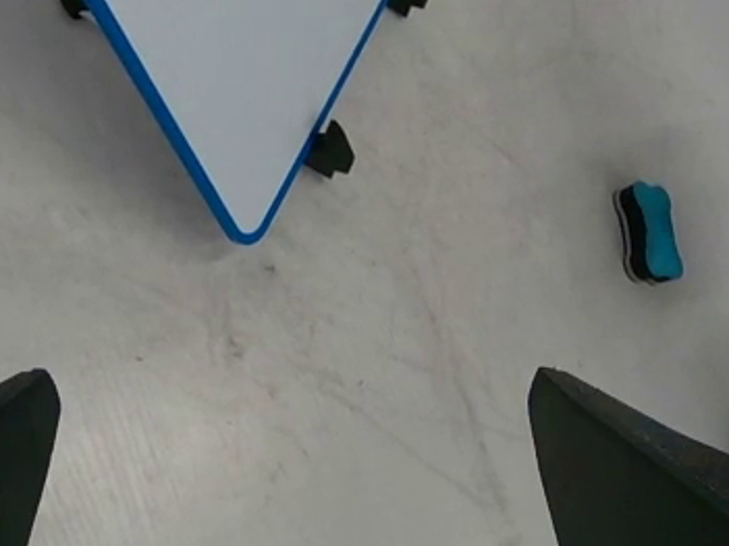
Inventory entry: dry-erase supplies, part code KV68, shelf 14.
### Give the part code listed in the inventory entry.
The part code listed is KV68.

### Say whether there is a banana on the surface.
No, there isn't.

### Taking depth into account, what's the distance between pixel (659, 115) and the small blue eraser @ (649, 235)? (Unit: millimetres) Roughly is fine. Return JSON.
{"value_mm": 137}

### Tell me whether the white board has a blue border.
Yes, the white board has a blue border.

### What is the depth value of the small blue eraser @ (649, 235)? (Unit: millimetres) Roughly is fine. Return JSON.
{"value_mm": 591}

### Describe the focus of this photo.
Slightly soft and a bit grainy.

